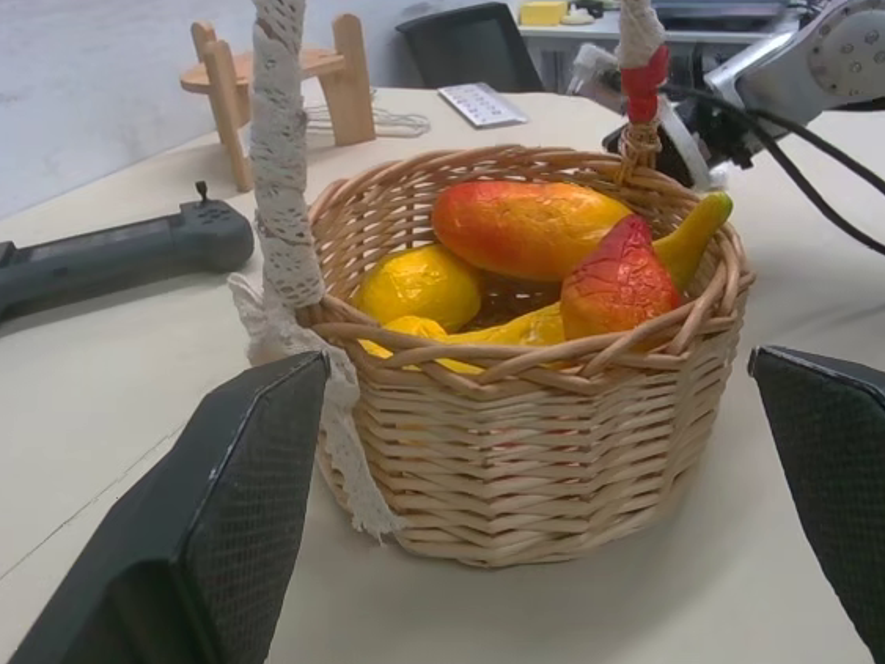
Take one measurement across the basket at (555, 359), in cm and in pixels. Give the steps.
Real size ≈ 14.0 cm
Edge pixels: (341, 347), (728, 369)
Size in the image = sqrt((728 - 341)^2 + (369 - 347)^2) = 388 px
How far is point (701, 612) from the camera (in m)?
0.235
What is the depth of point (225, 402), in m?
0.075
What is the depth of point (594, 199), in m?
0.309
